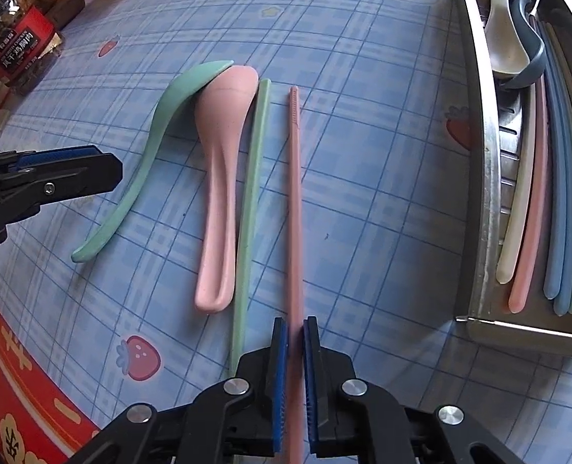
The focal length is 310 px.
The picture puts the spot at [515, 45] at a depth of 127 mm.
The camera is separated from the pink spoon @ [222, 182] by 151 mm.
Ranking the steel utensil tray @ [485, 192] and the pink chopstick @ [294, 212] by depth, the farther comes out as the pink chopstick.
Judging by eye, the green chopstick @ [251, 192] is 147 mm from the camera.
